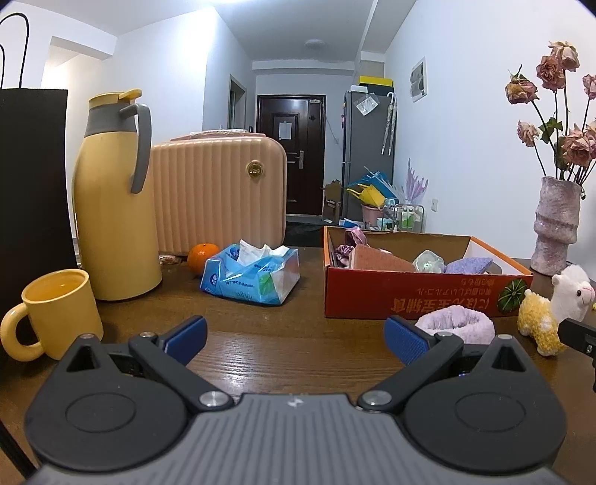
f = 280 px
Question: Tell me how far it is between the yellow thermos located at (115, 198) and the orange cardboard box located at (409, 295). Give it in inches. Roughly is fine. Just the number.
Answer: 16

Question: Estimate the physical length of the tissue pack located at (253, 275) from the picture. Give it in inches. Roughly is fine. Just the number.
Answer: 6

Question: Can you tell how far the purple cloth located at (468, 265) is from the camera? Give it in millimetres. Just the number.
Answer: 372

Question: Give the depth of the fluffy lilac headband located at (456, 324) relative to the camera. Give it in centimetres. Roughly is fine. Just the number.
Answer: 25

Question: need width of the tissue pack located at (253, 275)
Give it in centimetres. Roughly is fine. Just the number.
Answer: 8

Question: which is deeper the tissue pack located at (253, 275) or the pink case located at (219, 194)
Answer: pink case

